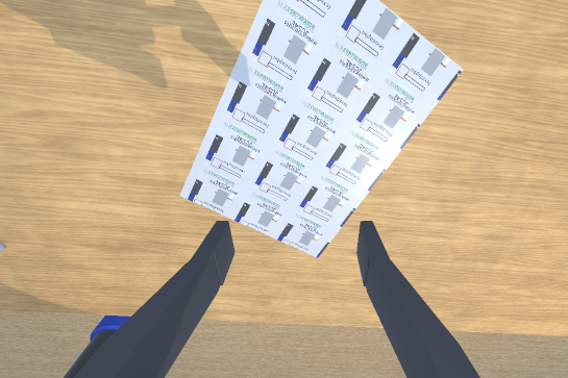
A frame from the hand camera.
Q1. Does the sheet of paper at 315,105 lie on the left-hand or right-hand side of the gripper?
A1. right

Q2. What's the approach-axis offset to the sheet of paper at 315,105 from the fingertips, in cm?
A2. ~18.2 cm

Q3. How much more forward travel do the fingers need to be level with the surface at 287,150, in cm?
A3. ~17.8 cm

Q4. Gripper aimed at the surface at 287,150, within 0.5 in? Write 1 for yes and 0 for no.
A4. 0

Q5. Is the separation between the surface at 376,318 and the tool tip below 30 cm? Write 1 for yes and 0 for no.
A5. 0

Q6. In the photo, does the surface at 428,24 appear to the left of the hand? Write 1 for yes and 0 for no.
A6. 0

